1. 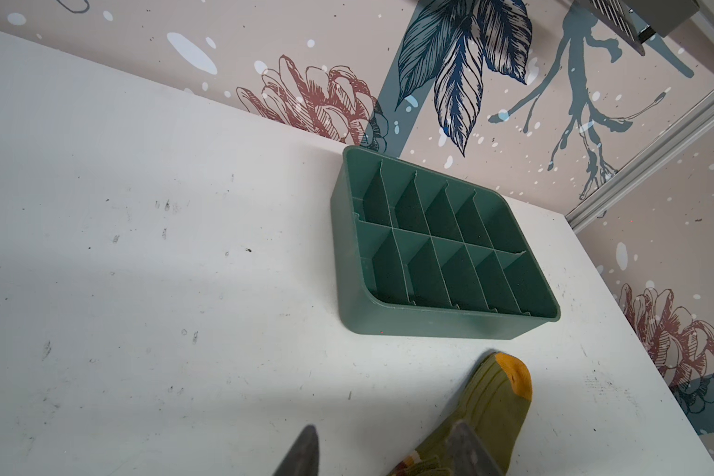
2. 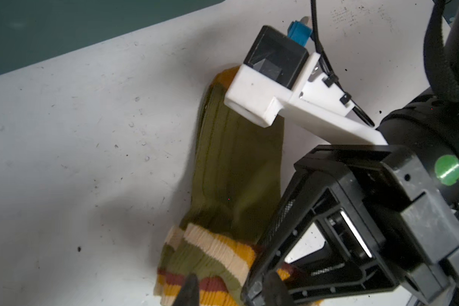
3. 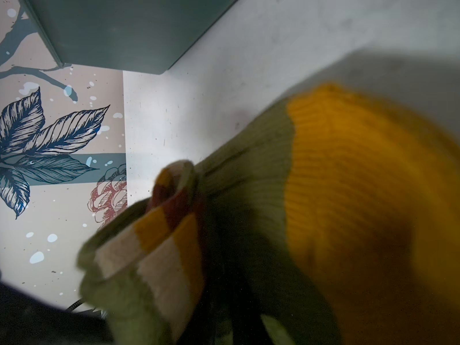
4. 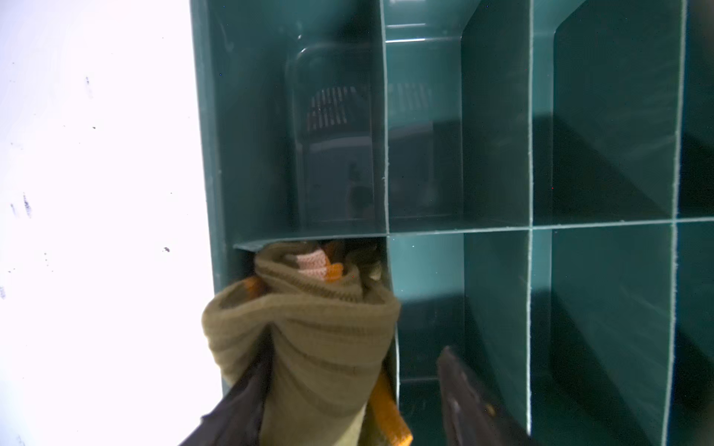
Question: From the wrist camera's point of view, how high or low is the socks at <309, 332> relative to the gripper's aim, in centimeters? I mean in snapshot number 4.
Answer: Around 2.6 centimeters up, I think.

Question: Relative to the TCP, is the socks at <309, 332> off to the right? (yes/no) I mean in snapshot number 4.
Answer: no

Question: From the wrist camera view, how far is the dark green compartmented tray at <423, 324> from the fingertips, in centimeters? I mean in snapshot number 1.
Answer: Around 27.5 centimeters, I'd say.

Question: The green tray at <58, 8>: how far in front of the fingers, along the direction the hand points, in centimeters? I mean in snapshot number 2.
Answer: Around 11.1 centimeters to go.

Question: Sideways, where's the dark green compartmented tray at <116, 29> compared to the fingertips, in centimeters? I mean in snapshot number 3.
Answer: Close to 5.8 centimeters left.

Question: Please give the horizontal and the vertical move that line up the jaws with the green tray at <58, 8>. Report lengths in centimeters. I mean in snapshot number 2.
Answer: Move the gripper 10.3 centimeters left and 8.5 centimeters up.

